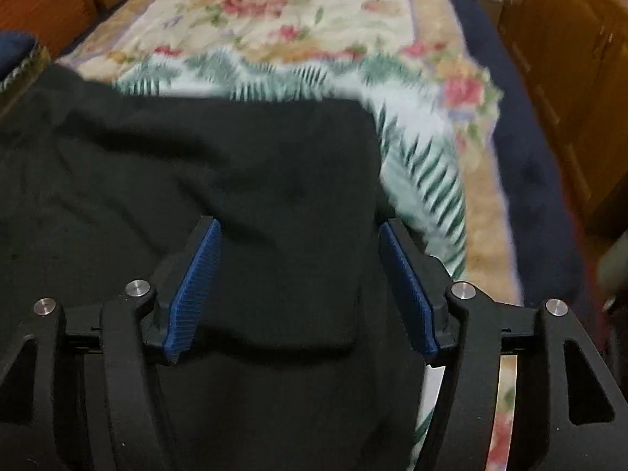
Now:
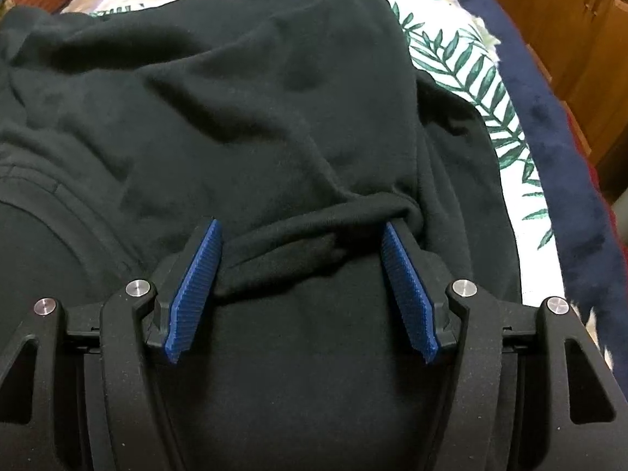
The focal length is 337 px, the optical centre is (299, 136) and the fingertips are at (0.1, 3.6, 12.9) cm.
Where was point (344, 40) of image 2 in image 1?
[326, 164]
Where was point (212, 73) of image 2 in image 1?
[224, 185]
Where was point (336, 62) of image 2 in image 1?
[319, 182]
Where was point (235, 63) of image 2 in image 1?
[242, 179]
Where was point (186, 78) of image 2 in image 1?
[203, 183]
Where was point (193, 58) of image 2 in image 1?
[206, 173]
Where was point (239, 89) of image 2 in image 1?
[243, 200]
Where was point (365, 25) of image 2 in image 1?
[344, 152]
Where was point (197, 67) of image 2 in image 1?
[213, 179]
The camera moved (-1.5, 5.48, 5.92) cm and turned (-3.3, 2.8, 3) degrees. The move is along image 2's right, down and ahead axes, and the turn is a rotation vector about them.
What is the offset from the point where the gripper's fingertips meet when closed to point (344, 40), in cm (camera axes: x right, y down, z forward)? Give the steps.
Same point in image 1: (326, 164)
Lens distortion: small
Without the rotation = (326, 164) rotated by (3.3, -2.8, -3) degrees = (310, 143)
Shift in y = 143 − 40 = 103 px
Pixels from centre = 143 − 136 = 7 px
Depth = (focal length × move down − pixels from centre × move ahead) ÷ shift = (337 × 5.48 − 7 × 5.92) ÷ 103 = (1846.76 − 41.44) ÷ 103 = 1805.32 ÷ 103 = 17.5 cm
Right of the camera ≈ 2.4 cm
Down from the camera ≈ -5.2 cm
Offset = (right, down, depth) − fingertips = (2.4, -5.2, 17.5) − (0.1, 3.6, 12.9) = (2.3, -8.8, 4.6) cm
Would closing now pinch that exact spot? no
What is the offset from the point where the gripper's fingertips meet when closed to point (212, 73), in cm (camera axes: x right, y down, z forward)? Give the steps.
Same point in image 1: (224, 185)
Lens distortion: small
Without the rotation = (224, 185) rotated by (3.3, -2.8, -3) degrees = (209, 170)
Shift in y = 170 − 73 = 97 px
Pixels from centre = 170 − 136 = 34 px
Depth = (focal length × move down − pixels from centre × move ahead) ÷ shift = (337 × 5.48 − 34 × 5.92) ÷ 97 = (1846.76 − 201.28) ÷ 97 = 1645.48 ÷ 97 = 17.0 cm
Right of the camera ≈ -4.6 cm
Down from the camera ≈ -3.3 cm
Offset = (right, down, depth) − fingertips = (-4.6, -3.3, 17.0) − (0.1, 3.6, 12.9) = (-4.7, -6.9, 4.1) cm
Would closing now pinch that exact spot? no
